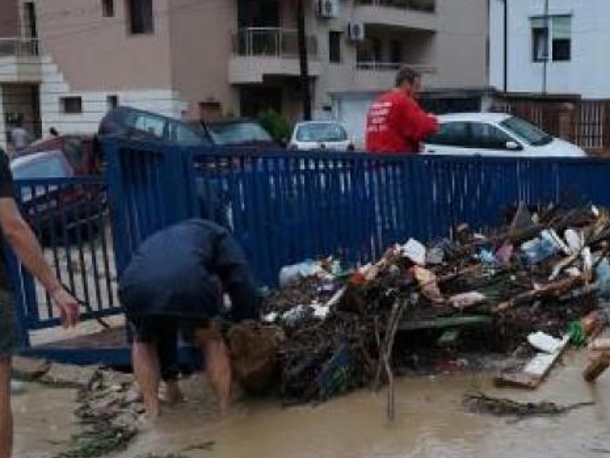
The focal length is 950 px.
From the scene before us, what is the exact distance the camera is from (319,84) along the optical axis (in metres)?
37.8

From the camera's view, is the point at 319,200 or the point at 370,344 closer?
the point at 370,344

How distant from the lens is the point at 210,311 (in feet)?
16.4

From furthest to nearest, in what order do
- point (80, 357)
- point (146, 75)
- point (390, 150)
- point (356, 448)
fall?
point (146, 75) → point (390, 150) → point (80, 357) → point (356, 448)

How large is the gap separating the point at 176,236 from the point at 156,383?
853 mm

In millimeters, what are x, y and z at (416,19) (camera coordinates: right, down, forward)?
(4864, -9113, 41359)

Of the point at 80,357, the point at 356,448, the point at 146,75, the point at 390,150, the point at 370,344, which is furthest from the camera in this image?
the point at 146,75

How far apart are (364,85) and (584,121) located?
49.7 ft

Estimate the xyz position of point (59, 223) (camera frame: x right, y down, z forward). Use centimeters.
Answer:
(-185, -4, 739)

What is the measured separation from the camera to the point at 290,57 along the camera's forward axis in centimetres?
3589

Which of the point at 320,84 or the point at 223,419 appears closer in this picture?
the point at 223,419

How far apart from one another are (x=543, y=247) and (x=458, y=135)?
1064 cm

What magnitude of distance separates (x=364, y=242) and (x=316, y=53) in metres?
31.0

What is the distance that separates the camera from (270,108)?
123ft

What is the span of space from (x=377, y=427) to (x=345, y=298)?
43.1 inches

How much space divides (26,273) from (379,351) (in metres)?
2.70

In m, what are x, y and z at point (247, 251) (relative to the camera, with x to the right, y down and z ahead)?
(-0.39, 0.15, 6.53)

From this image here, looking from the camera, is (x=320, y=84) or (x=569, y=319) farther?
(x=320, y=84)

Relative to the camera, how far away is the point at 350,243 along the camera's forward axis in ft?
23.8

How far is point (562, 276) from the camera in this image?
6.85 m

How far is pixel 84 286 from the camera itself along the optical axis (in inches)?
276

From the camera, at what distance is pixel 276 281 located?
21.9 ft

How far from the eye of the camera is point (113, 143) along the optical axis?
6146mm
